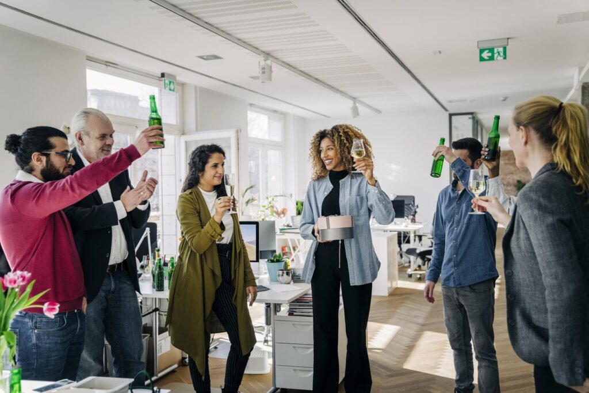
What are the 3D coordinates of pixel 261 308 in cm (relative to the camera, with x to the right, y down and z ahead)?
(-39, 134, 582)

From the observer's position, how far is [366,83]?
7.54m

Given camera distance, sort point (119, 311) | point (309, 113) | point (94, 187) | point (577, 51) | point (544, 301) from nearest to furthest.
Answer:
point (544, 301), point (94, 187), point (119, 311), point (577, 51), point (309, 113)

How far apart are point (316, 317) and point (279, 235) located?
10.1 feet

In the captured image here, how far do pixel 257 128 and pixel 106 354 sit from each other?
24.0 feet

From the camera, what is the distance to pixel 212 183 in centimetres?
273

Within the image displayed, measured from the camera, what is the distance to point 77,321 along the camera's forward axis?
1.93 metres

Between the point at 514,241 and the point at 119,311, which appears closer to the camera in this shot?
the point at 514,241

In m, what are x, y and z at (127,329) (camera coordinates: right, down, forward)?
(-0.78, 0.62, 2.28)

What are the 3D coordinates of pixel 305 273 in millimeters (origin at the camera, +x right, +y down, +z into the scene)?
(61, 438, 2779)

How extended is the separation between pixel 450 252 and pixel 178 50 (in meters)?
4.04

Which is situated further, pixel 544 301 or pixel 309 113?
pixel 309 113

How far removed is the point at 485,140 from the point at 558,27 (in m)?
10.3

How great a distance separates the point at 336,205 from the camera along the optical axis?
2773 millimetres

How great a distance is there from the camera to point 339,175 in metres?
2.82

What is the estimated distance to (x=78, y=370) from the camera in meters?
2.31

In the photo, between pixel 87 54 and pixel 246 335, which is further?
pixel 87 54

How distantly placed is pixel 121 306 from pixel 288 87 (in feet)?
19.4

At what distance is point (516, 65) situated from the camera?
21.3 feet

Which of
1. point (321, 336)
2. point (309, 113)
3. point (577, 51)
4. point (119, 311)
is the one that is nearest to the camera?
point (119, 311)

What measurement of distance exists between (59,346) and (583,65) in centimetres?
719

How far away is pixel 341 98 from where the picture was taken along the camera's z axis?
882cm

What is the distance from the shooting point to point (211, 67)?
6277 millimetres
